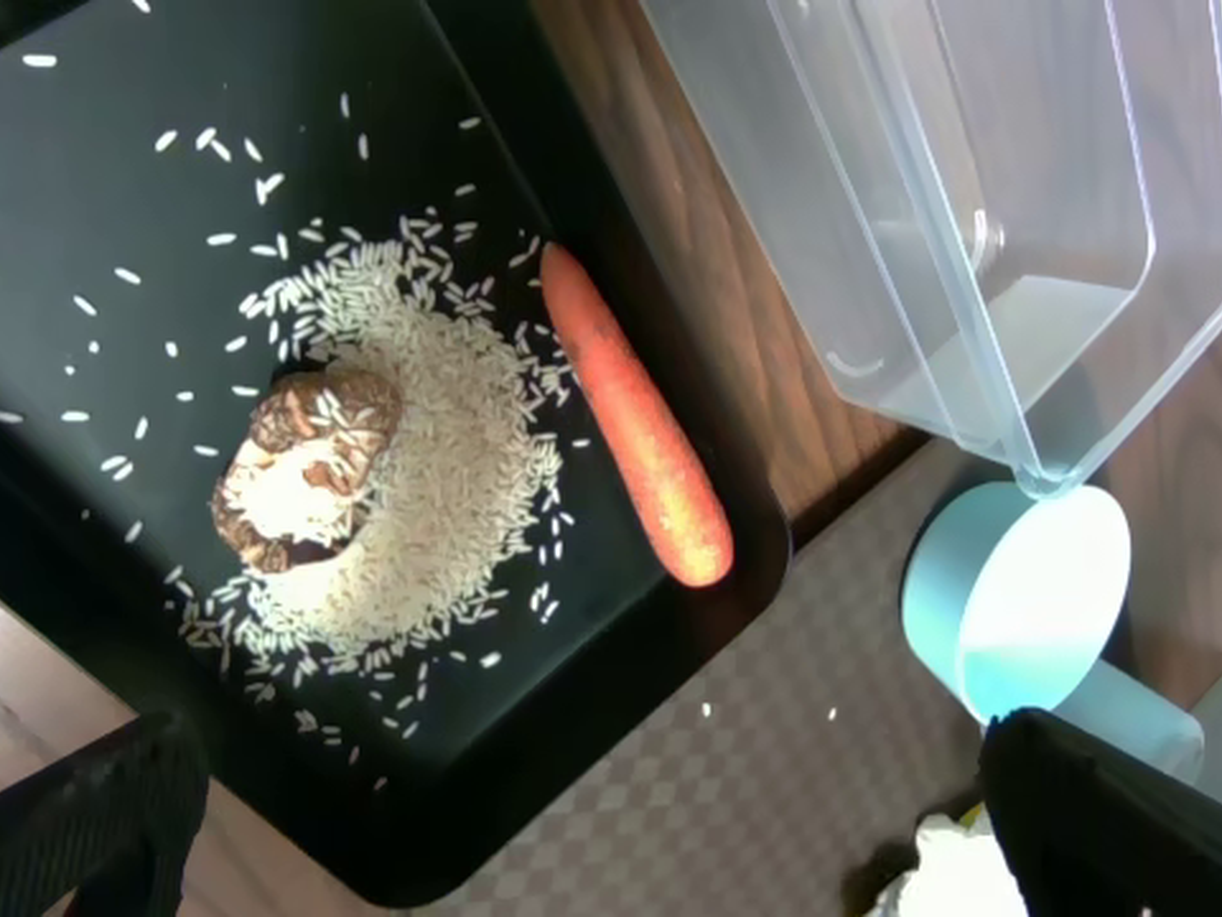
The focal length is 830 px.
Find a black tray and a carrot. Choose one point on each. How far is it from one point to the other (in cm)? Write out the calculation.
Black tray: pixel (34, 255), depth ≈ 20.6 cm
Carrot: pixel (637, 454), depth ≈ 28.4 cm
Difference across the image ≈ 16.3 cm
Depth difference = 28.4 − 20.6 = 7.8 cm
Distance = √(difference across the image² + depth difference²) = √(16.3² + 7.8²) = 18.1 cm
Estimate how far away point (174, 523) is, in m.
0.238
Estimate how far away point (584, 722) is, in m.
0.302
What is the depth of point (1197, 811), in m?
0.068
